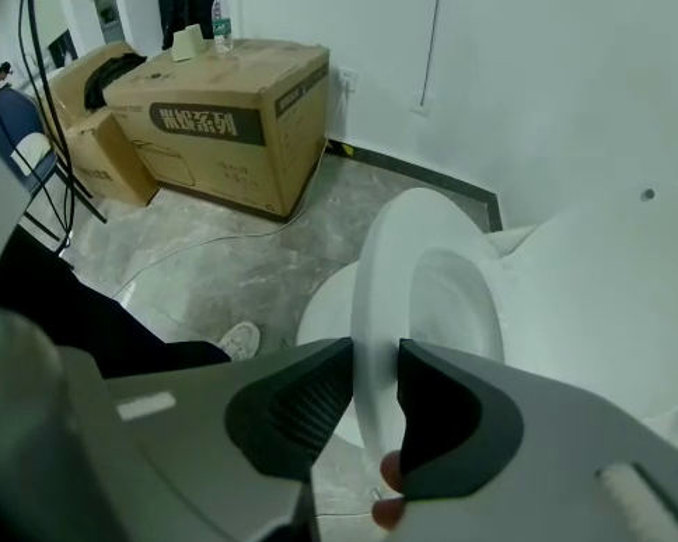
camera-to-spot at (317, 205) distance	905 mm.
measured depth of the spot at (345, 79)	665 mm.
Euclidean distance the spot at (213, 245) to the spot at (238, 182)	281 mm.
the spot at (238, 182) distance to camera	683 mm.
